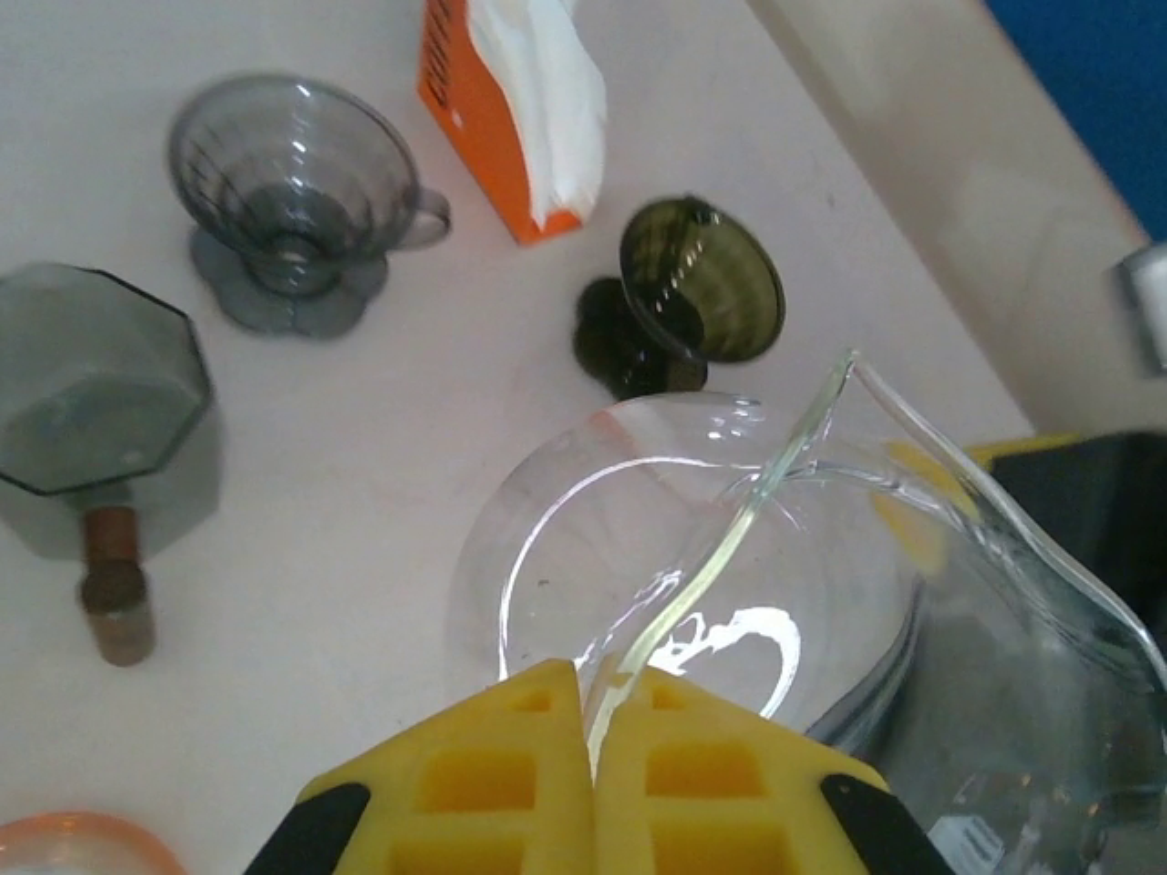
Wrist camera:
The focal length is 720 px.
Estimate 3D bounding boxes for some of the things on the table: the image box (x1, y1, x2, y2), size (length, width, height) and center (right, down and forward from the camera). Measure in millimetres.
gray glass cup: [168, 73, 450, 337]; [136, 93, 81]; [-127, -109, 360] mm
dark green glass cup: [574, 195, 786, 399]; [102, 99, 78]; [51, -76, 432] mm

